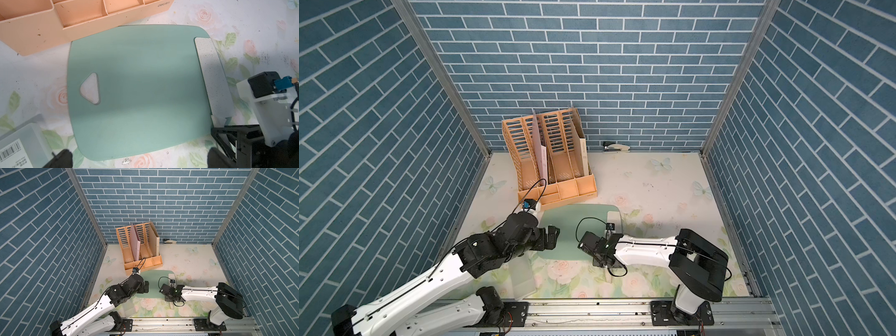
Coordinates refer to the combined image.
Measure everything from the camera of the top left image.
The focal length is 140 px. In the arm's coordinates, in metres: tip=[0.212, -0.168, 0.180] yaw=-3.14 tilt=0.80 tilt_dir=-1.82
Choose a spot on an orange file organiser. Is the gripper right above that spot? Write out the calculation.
Orange file organiser: pixel (73, 2)
Where the gripper would land: (117, 125)
Error right in the picture ≈ -0.087 m
Error up in the picture ≈ 0.185 m
Picture right, in the arm's axes = (cos(yaw), sin(yaw)) = (cos(-3.14), sin(-3.14)) = (-1.000, -0.002)
Picture up, in the arm's axes = (-sin(yaw), cos(yaw)) = (0.002, -1.000)
Move = error right · picture right + error up · picture up = -0.087 · (-1.000, -0.002) + 0.185 · (0.002, -1.000) = (0.087, -0.185) m
Target = tip + move = (0.212, -0.168) + (0.087, -0.185) = (0.299, -0.353) m
Distance to move = √(0.087² + (-0.185)²) = 0.204 m
Lined up (within 0.02 m)? 0.204 ≥ 0.02, so no
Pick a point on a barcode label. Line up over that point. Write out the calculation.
Barcode label: pixel (14, 154)
Where the gripper would land: (117, 125)
Error right in the picture ≈ -0.143 m
Error up in the picture ≈ -0.031 m
Picture right, in the arm's axes = (cos(yaw), sin(yaw)) = (cos(-3.14), sin(-3.14)) = (-1.000, -0.002)
Picture up, in the arm's axes = (-sin(yaw), cos(yaw)) = (0.002, -1.000)
Move = error right · picture right + error up · picture up = -0.143 · (-1.000, -0.002) + (-0.031) · (0.002, -1.000) = (0.143, 0.031) m
Target = tip + move = (0.212, -0.168) + (0.143, 0.031) = (0.355, -0.137) m
Distance to move = √(0.143² + 0.031²) = 0.146 m
Lined up before moving (within 0.02 m)? 0.146 ≥ 0.02, so no
